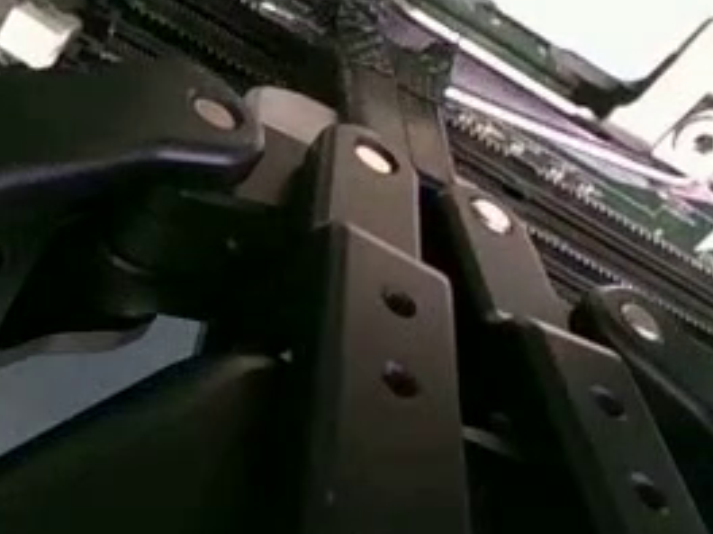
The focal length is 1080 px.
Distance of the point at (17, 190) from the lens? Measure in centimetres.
About 8.9 cm.
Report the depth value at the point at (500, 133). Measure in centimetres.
17.1 cm, roughly.
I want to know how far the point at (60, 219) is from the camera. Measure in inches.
I'd say 3.9 in.
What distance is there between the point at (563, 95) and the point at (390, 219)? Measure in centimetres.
Estimated: 6.3 cm.
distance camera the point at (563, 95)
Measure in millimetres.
The camera is 162 mm from the point at (563, 95).
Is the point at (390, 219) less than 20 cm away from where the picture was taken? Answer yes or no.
Yes
